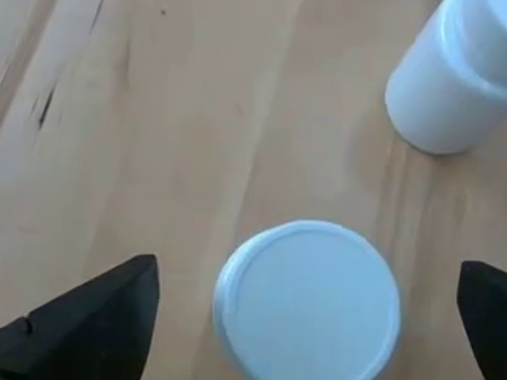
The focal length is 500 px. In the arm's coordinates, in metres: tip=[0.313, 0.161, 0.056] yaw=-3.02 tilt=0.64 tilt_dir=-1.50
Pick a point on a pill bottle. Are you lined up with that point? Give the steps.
Pill bottle: pixel (310, 309)
Where the gripper would land if lowered straight down: (317, 286)
Offset right in the picture ≈ -0.004 m
Offset up in the picture ≈ -0.006 m
Picture right, in the arm's axes = (cos(yaw), sin(yaw)) = (cos(-3.02), sin(-3.02)) = (-0.993, -0.121)
Picture up, in the arm's axes = (-sin(yaw), cos(yaw)) = (0.121, -0.993)
Move = offset right × picture right + offset up × picture up = -0.004 × (-0.993, -0.121) + (-0.006) × (0.121, -0.993) = (0.003, 0.006) m
New position = tip + move = (0.313, 0.161) + (0.003, 0.006) = (0.316, 0.167) m
Length of the move = √(0.003² + 0.006²) = 0.007 m
Lined up (within 0.02 m)? 0.007 < 0.02, so yes
